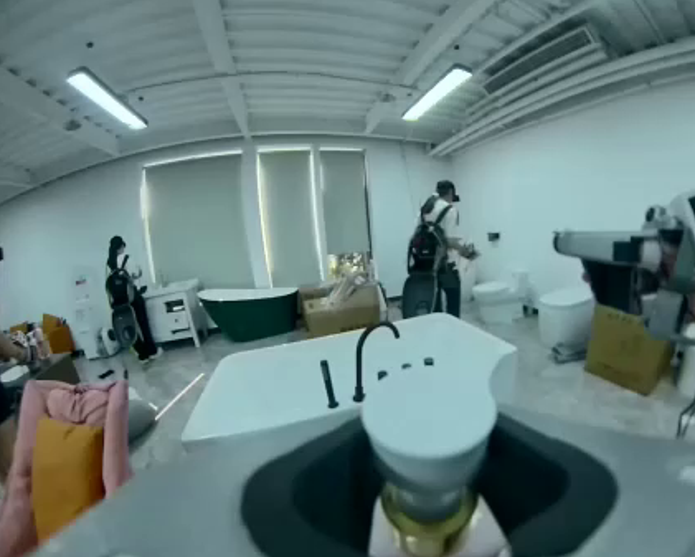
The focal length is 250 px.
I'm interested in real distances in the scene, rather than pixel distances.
Between pixel (385, 280) and pixel (276, 85), what's the distance? Reply in plain English.
Answer:
Pixel (385, 280) and pixel (276, 85) sit about 3.10 meters from each other.
Between pixel (321, 189) and pixel (316, 180), what's the distance? Reply in plain English.
Answer:
Pixel (321, 189) and pixel (316, 180) sit about 0.14 meters from each other.
Between pixel (205, 414) and pixel (213, 293), what's the distance? Reply in plain English.
Answer:
Pixel (205, 414) and pixel (213, 293) sit about 2.65 meters from each other.
What's the depth to pixel (205, 414)? Reply in plain English.
Answer:
In camera coordinates, pixel (205, 414) has a depth of 1.01 meters.
Guess how far pixel (321, 189) is from the lens. Reply in plain English.
Answer:
The depth of pixel (321, 189) is 3.74 meters.
Find the distance between pixel (385, 280) and the camera. Reply in plain English.
Answer:
Pixel (385, 280) is at a depth of 4.12 meters.
Tell me the distance from the camera to pixel (213, 293). Reply in plain English.
Answer:
Relative to the camera, pixel (213, 293) sits at a depth of 3.36 meters.
Would you say pixel (316, 180) is behind pixel (276, 85), depth-wise, from the camera's view? Return a boolean.
Answer:
true
